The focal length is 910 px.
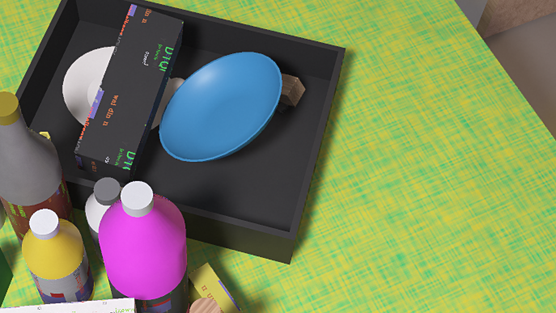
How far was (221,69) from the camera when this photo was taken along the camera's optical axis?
122.6 cm

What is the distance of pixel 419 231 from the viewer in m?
1.199

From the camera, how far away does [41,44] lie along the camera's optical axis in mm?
1218

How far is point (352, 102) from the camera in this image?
129.4 cm

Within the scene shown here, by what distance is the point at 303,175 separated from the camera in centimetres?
122.6

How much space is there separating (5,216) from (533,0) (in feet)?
4.608

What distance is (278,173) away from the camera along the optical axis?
122.5cm

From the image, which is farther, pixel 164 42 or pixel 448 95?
pixel 448 95

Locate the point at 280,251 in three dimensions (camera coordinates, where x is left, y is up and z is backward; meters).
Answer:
(-0.003, -0.119, -1.137)

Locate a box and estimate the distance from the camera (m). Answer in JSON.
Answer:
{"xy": [216, 290], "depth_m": 1.059}

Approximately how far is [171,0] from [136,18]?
221 mm

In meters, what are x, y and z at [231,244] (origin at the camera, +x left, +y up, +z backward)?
(0.060, -0.112, -1.156)

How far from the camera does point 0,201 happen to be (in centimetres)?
111.0

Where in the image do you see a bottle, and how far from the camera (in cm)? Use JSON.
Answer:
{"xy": [147, 260], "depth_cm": 89.1}

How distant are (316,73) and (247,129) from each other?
18.8 centimetres

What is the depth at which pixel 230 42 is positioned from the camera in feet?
4.223

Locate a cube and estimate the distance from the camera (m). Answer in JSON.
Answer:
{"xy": [290, 90], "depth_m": 1.243}

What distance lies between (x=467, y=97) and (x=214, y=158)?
0.413 m
